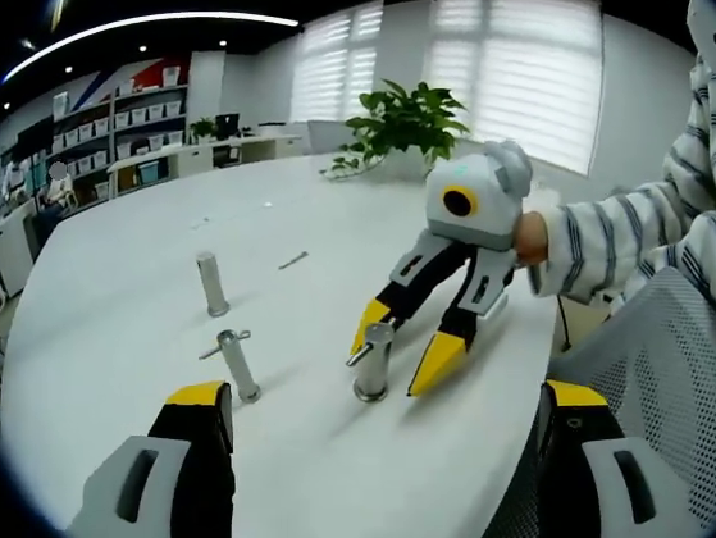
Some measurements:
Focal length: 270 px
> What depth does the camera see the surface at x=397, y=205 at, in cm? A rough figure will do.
62 cm
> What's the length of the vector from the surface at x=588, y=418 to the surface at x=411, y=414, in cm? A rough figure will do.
14 cm
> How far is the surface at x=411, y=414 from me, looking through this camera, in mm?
179 mm
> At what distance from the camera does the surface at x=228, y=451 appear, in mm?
76 mm
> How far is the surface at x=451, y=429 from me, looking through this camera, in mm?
166 mm
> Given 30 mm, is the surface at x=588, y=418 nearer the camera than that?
no
